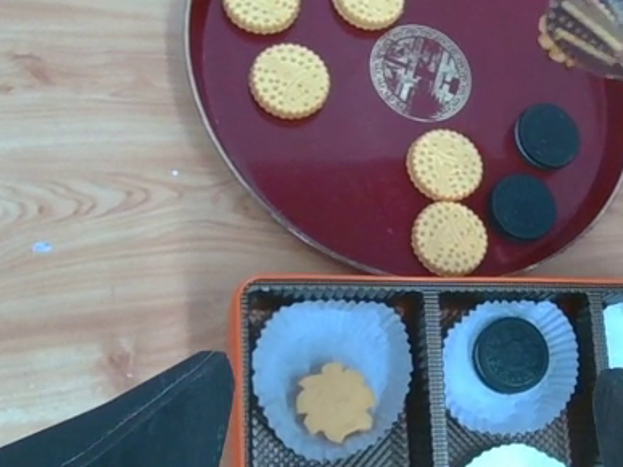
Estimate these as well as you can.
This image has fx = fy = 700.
For the black cookie at (x=512, y=347) to have a smaller x coordinate than the golden cookie at (x=288, y=73), which way must the x-axis increase across the image: left or right? Answer in JSON. -> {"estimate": "left"}
If someone meant to list the black cookie at (x=512, y=347) and the golden cookie at (x=288, y=73) from left to right but mistakenly went right to left, which would they name first, the black cookie at (x=512, y=347) or the golden cookie at (x=288, y=73)? Answer in JSON. -> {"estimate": "the black cookie"}
